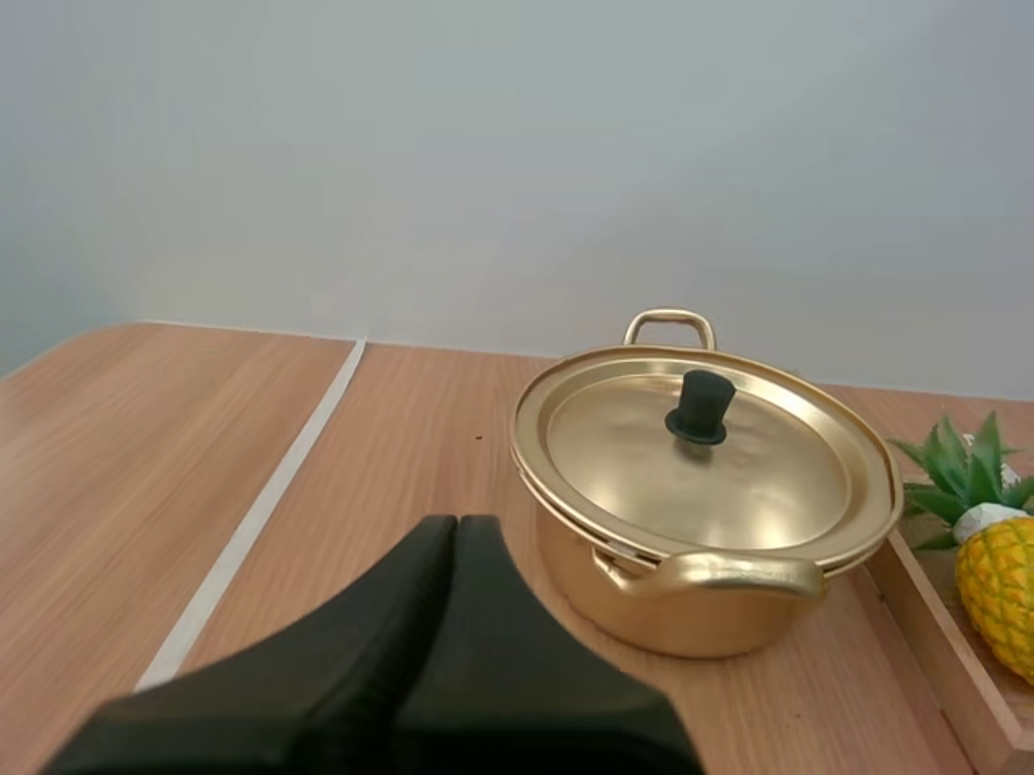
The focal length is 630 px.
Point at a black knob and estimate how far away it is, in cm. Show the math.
Pixel: (703, 406)
Endpoints: (691, 443), (708, 372)
Size in pixels = sqrt((708 - 691)^2 + (443 - 372)^2) = 73 px
Physical size: about 3.2 cm
Depth = focal length * physical size / size in pixels = 630 * 3.2 / 73 = 27.6 cm
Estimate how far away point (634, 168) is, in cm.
42.4
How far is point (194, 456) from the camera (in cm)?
36.1
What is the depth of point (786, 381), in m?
0.333
